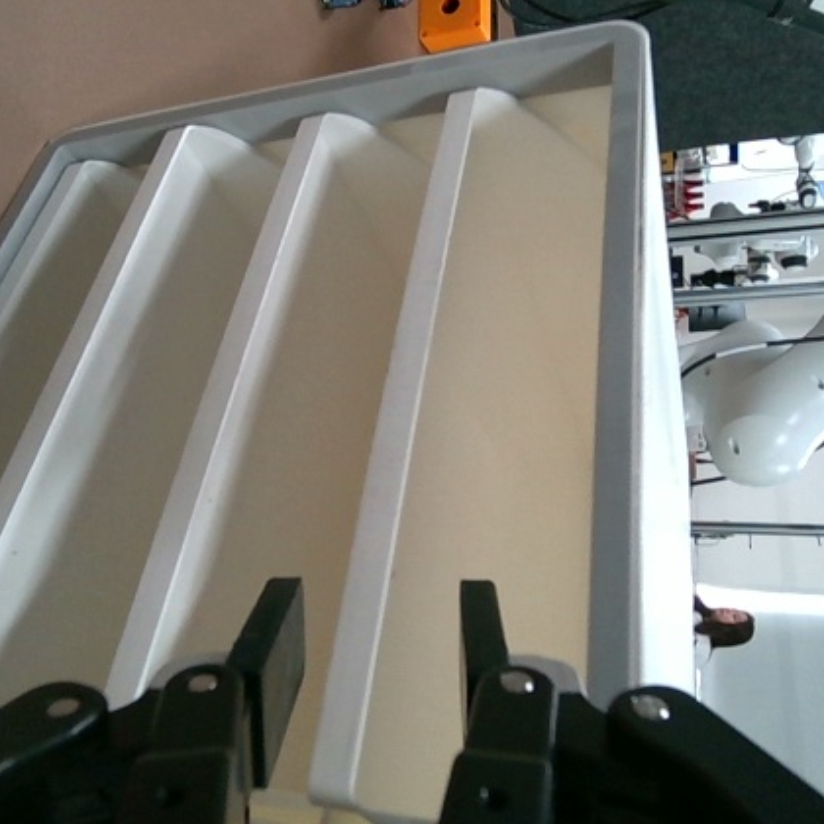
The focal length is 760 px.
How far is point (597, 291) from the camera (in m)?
0.243
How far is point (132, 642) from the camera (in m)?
0.208
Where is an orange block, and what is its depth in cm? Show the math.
Position in the image: (456, 12)
Edge pixels: (417, 21), (490, 4)
Apparent span = √((490 - 417)² + (21 - 4)²) = 75 px
Real span ≈ 8.5 cm
Distance = focal length · real span / apparent span = 760 · 8.5 / 75 = 86.1 cm
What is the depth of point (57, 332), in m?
0.329
